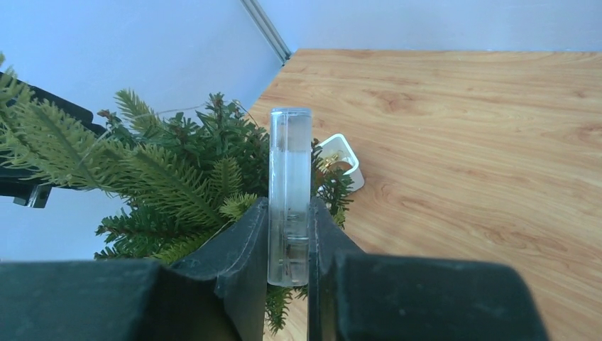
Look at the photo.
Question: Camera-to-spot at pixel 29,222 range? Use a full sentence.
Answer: From the lens, the spot at pixel 29,222 is about 695mm away.

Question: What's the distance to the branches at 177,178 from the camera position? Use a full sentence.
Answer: The camera sees the branches at 177,178 at a depth of 176mm.

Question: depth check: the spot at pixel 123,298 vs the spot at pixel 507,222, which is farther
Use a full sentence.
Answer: As for the spot at pixel 123,298 and the spot at pixel 507,222, the farther away is the spot at pixel 507,222.

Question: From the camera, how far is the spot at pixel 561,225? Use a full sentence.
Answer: The camera is separated from the spot at pixel 561,225 by 368mm.

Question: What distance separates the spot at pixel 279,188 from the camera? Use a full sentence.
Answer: From the lens, the spot at pixel 279,188 is about 131mm away.

